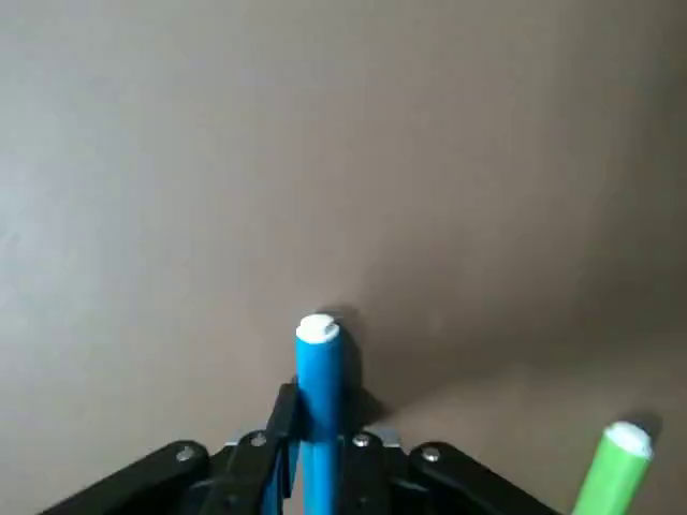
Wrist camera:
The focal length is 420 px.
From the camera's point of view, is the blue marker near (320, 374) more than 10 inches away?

no

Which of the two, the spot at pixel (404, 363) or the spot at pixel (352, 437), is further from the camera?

the spot at pixel (404, 363)

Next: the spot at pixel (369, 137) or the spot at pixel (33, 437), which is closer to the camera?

the spot at pixel (369, 137)

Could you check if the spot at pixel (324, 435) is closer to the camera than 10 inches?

yes

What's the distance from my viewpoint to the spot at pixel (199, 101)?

approx. 5.1 inches

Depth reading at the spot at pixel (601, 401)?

approx. 6.2 inches

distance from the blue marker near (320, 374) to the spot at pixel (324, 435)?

approx. 0.9 inches

